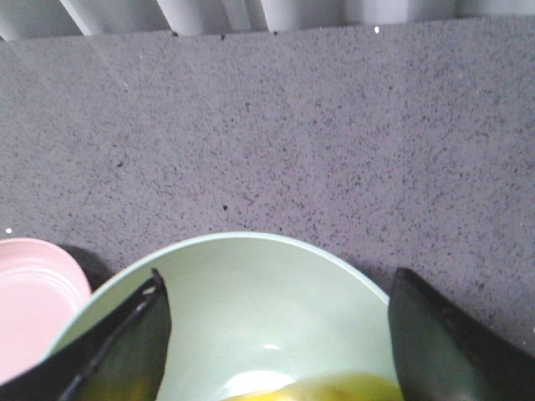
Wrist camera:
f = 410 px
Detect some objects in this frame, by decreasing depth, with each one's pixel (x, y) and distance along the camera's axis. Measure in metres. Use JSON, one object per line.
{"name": "pink plate", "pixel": [43, 287], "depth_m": 0.335}
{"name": "light green bowl", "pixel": [251, 312], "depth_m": 0.252}

